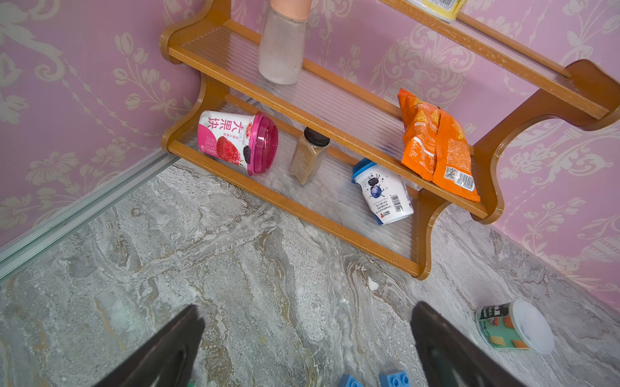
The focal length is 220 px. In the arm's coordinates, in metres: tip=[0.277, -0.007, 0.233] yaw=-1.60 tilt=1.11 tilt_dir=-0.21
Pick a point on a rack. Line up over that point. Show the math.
Rack: at (207, 42)
Going straight down, the gripper lands at: (244, 338)
Gap right in the image ≈ -0.126 m
Gap up in the image ≈ 0.341 m
Image right, in the arm's axes = (cos(yaw), sin(yaw)) = (cos(-1.60), sin(-1.60)) = (-0.029, -1.000)
Image up, in the arm's axes = (-sin(yaw), cos(yaw)) = (1.000, -0.029)
Move = gap right × image right + gap up × image up = -0.126 × (-0.029, -1.000) + 0.341 × (1.000, -0.029) = (0.345, 0.116) m
New position = tip + move = (0.277, -0.007) + (0.345, 0.116) = (0.622, 0.109) m
Length of the move = √(0.345² + 0.116²) = 0.364 m
Lined up already (within 0.02 m)? 0.364 ≥ 0.02, so no
